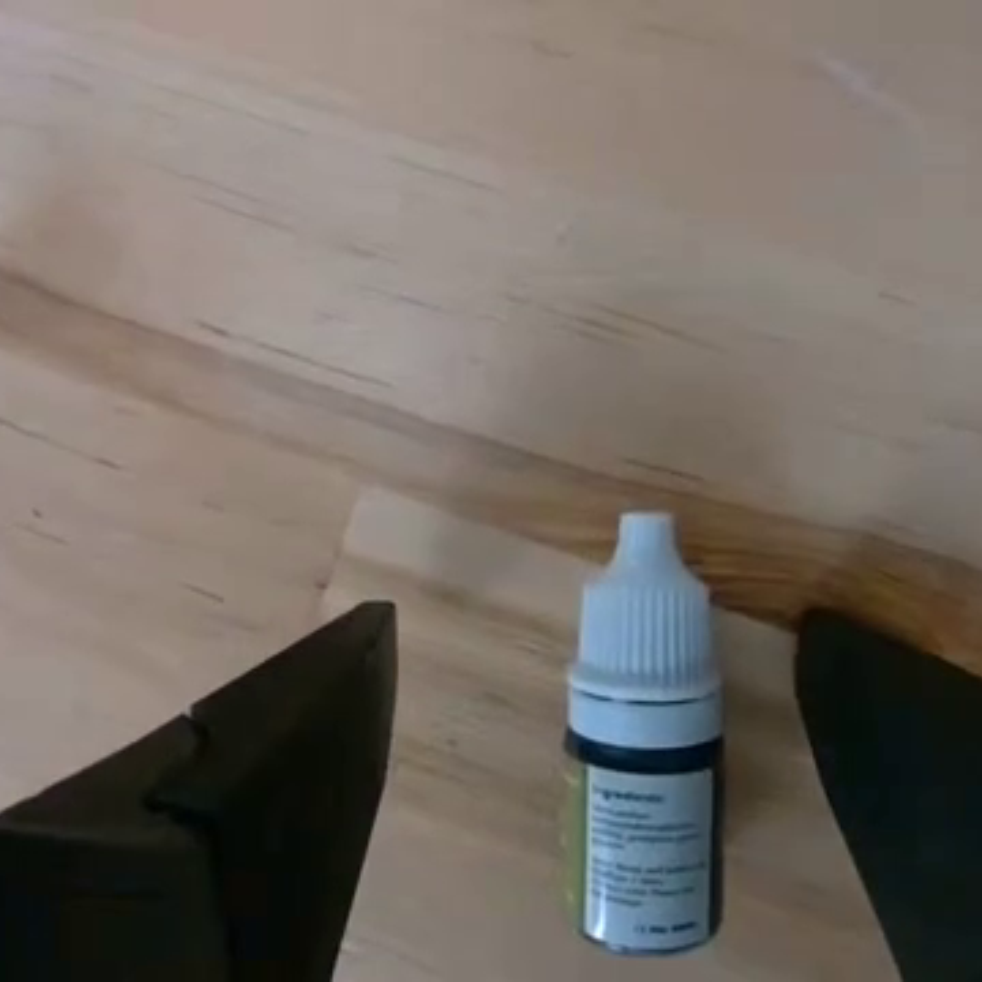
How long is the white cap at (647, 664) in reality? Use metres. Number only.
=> 0.022
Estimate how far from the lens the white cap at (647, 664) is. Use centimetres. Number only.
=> 10.0
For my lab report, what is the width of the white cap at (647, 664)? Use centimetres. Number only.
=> 1.5
